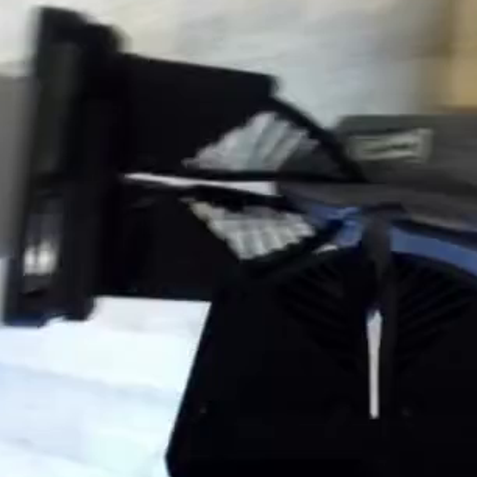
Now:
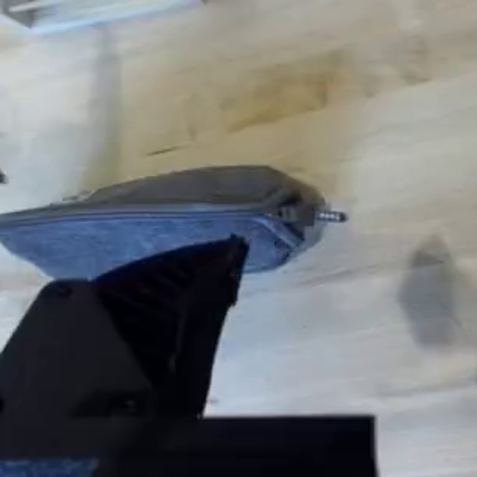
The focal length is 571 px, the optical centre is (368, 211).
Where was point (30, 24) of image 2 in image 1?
out of view
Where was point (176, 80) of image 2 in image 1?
out of view
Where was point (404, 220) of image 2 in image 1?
out of view
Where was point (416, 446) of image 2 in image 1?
out of view
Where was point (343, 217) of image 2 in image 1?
out of view
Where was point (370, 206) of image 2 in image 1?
out of view
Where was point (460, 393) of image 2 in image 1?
out of view
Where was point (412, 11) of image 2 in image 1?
out of view
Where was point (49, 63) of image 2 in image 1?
out of view
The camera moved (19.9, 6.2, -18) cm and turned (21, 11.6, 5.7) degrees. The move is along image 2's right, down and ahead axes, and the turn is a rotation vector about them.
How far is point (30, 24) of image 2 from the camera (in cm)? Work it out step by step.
Match in image 1: out of view, so can't triangulate
Estimated depth ≈ 52.4 cm
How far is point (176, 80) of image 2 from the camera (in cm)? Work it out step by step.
Match in image 1: out of view, so can't triangulate
Estimated depth ≈ 50.5 cm
